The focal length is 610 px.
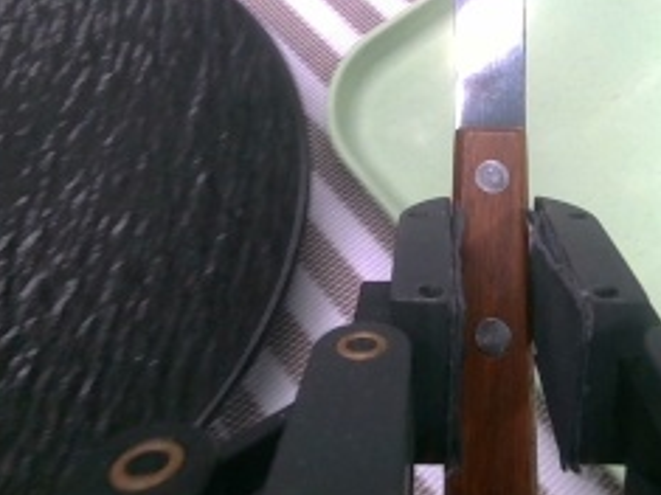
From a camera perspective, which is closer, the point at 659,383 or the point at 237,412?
the point at 659,383

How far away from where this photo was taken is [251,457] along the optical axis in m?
0.069

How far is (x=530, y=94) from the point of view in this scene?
0.195 metres

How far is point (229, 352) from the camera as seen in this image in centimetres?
16.7

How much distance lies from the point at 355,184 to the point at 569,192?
0.068 m

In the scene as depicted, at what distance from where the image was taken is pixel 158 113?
8.23 inches

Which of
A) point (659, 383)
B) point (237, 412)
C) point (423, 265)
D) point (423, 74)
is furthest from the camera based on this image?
point (423, 74)

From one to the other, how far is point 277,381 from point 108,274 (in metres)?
0.060

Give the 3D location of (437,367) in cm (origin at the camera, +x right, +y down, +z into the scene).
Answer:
(1.3, 1.5, 7.5)

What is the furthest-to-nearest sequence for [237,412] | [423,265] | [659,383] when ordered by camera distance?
1. [237,412]
2. [423,265]
3. [659,383]

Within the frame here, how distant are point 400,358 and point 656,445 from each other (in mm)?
30

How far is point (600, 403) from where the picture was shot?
0.235 ft

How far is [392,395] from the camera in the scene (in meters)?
0.064

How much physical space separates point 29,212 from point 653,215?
0.195 metres

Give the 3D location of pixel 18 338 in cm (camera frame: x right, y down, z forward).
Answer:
(-8.8, 2.6, 19.3)

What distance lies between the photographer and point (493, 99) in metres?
0.096

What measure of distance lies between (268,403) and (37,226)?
0.093m

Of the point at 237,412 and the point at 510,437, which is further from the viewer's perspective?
the point at 237,412

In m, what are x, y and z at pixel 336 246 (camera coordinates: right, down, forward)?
(0.003, -0.001, 0.194)

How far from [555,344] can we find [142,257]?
142 mm

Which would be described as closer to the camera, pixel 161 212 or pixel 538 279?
pixel 538 279

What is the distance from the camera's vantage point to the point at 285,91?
190mm

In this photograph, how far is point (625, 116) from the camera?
0.608 ft
